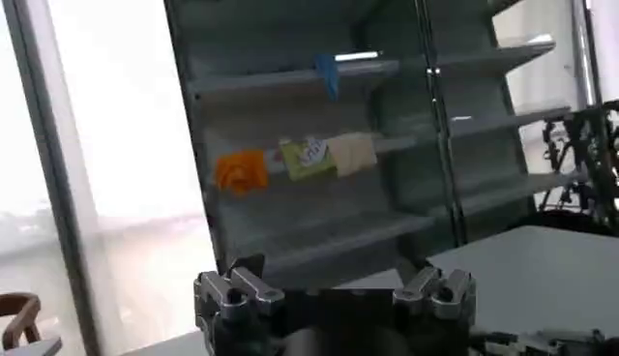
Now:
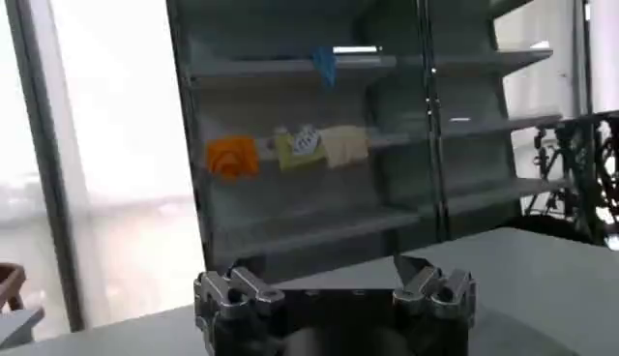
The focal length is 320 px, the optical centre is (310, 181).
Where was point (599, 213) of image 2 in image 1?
[617, 204]
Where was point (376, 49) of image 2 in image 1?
[377, 54]
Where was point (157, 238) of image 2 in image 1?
[169, 258]
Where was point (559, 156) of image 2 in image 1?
[570, 148]
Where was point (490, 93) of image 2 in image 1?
[495, 90]
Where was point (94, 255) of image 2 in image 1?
[107, 279]
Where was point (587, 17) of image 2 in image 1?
[588, 6]
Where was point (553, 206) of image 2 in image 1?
[568, 200]
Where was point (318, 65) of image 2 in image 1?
[321, 74]
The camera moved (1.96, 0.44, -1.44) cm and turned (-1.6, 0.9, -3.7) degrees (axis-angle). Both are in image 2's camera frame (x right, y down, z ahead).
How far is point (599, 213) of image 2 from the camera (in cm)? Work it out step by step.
Match in image 1: (617, 204)
Lens distortion: small
With the camera's turn undone = (617, 204) rotated by (1.6, -0.9, 3.7) degrees = (605, 214)
Parallax in x = 605 - 599 = 6 px, too small to triangulate
Depth by eye: about 183.5 cm
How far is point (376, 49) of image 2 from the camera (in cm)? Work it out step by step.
Match in image 1: (377, 54)
Lens distortion: small
With the camera's turn undone = (377, 54) rotated by (1.6, -0.9, 3.7) degrees = (381, 48)
Parallax in x = 381 - 376 = 5 px, too small to triangulate
Depth by eye: about 154.3 cm
